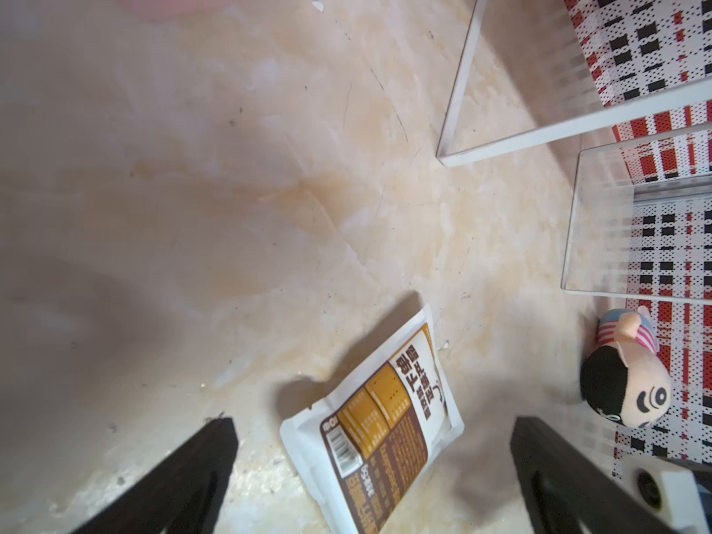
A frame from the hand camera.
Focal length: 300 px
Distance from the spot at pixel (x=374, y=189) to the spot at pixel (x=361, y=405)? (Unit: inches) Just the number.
4.6
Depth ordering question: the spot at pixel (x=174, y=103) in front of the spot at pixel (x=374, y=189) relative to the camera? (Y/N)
Y
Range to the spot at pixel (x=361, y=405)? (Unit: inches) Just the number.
6.2
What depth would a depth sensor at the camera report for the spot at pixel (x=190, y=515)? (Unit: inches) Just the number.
3.3
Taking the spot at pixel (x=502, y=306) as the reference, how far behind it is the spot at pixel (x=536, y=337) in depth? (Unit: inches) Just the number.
2.0
